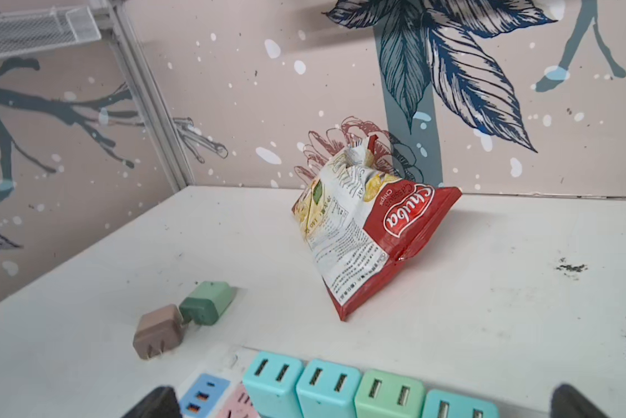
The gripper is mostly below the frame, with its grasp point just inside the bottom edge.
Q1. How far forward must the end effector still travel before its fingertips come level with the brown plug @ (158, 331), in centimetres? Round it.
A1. 23 cm

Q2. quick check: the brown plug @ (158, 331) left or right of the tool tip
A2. Left

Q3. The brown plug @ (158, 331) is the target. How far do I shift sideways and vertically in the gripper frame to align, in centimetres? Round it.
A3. 22 cm left, 22 cm down

